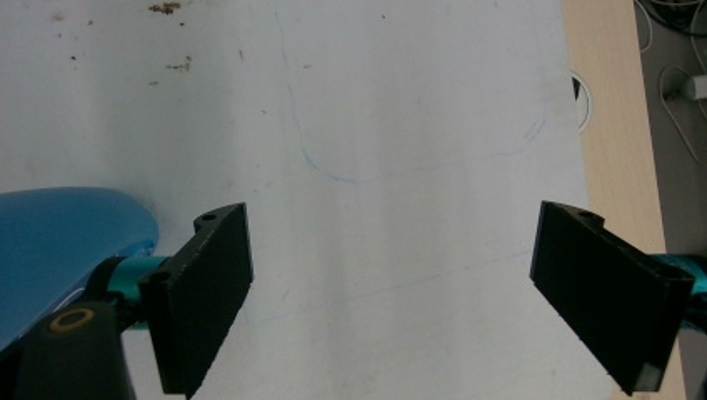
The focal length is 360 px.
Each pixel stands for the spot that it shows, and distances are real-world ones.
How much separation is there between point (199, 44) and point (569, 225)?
0.687 feet

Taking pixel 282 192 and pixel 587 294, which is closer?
pixel 587 294

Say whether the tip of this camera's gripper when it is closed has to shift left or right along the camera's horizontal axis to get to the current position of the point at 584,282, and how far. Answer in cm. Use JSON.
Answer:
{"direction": "right", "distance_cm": 4.4}

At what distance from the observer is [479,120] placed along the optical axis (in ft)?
0.808

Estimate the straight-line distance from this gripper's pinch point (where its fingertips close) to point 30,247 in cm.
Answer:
11.2

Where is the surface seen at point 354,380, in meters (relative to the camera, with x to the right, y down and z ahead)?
(0.001, 0.116, 0.230)

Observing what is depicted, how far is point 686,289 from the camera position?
62 millimetres

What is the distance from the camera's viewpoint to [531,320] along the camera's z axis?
257 millimetres

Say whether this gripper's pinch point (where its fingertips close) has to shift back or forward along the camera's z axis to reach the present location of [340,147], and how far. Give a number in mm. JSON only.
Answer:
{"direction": "forward", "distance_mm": 114}

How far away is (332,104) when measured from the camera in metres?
0.225

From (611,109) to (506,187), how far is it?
131 mm

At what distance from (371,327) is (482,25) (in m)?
0.216

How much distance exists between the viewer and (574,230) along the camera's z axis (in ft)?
0.284

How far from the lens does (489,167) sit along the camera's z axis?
0.815 ft

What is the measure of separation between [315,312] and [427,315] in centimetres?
7.4

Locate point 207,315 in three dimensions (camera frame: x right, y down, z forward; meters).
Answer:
(-0.031, 0.025, 0.078)

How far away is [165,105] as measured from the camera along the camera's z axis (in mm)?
205

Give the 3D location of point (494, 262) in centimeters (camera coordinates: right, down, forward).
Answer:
(9.8, 4.4, 25.0)

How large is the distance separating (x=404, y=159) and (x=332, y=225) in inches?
2.49

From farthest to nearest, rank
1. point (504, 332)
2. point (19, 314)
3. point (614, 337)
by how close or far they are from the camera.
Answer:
point (504, 332) → point (19, 314) → point (614, 337)

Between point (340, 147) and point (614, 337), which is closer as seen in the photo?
point (614, 337)

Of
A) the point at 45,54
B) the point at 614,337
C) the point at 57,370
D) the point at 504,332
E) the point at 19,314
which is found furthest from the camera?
the point at 504,332

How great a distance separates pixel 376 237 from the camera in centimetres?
23.2

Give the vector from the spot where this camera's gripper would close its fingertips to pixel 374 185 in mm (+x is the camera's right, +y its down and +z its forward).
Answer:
(5, -15, 119)

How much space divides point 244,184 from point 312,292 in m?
0.078

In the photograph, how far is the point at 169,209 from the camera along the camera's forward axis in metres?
0.206

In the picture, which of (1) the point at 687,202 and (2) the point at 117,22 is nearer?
(2) the point at 117,22
